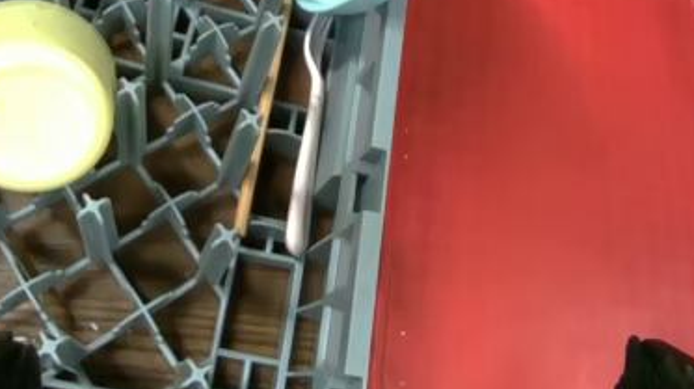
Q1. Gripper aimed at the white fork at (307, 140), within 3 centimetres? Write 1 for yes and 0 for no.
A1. 0

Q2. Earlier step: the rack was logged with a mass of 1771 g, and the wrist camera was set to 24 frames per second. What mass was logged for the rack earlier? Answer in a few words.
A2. 1771 g

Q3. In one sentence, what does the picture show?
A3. A grey plastic dish rack holding a yellow cup, a fork and a thin wooden stick sits on a wooden surface beside a flat red area.

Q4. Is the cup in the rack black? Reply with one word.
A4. No

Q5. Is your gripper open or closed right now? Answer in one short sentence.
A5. The gripper is open.

